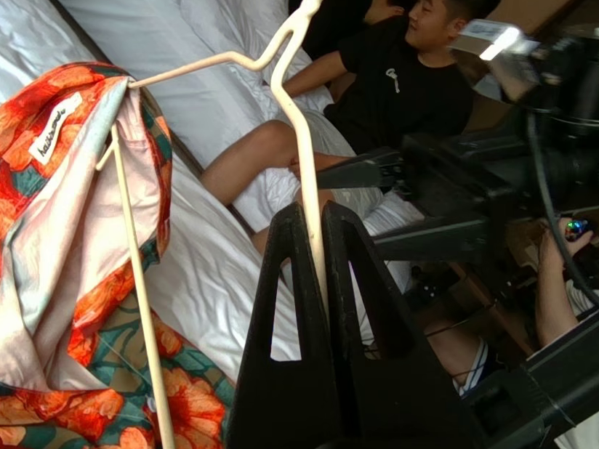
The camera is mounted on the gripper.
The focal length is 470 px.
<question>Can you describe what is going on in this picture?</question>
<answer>A black robot gripper holds a clothes hanger with a floral garment on it above white bedding, while people sit in the background.</answer>
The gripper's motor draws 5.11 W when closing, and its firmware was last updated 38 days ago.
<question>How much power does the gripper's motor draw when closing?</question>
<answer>The gripper's motor draws 5.11 W when closing.</answer>
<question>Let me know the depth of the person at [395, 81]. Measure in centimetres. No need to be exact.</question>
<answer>148 centimeters</answer>
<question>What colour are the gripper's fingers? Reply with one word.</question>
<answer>Black</answer>
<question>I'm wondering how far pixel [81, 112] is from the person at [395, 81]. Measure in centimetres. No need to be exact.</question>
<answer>130 centimeters</answer>
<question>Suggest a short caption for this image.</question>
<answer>Robot gripper handling a hanger</answer>
